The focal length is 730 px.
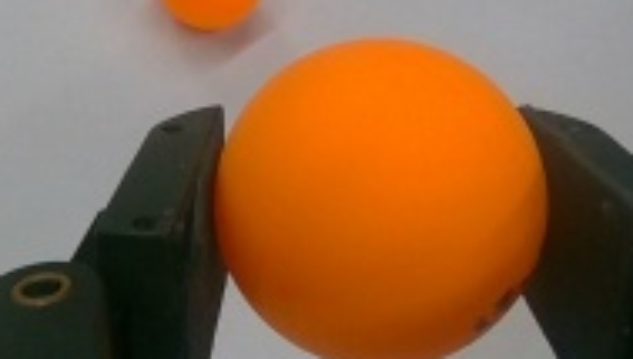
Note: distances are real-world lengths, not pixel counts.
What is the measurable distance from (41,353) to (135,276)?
1.4 centimetres

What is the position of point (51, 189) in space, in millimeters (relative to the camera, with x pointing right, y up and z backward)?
(-87, -3, -237)

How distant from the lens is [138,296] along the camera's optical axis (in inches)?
2.92

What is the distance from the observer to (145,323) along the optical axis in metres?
0.07

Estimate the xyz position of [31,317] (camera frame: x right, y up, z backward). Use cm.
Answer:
(-2.6, -1.3, -6.6)

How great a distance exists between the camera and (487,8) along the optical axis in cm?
30.4

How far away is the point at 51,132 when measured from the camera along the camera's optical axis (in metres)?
0.24

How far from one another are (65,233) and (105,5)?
0.303ft

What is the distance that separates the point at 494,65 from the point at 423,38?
0.03 meters

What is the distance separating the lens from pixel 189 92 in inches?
10.26

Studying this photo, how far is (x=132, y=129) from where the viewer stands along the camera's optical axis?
0.823 feet

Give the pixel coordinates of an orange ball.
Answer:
(383, 199)

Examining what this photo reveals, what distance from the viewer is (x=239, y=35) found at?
0.906ft

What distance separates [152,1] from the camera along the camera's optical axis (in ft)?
0.90
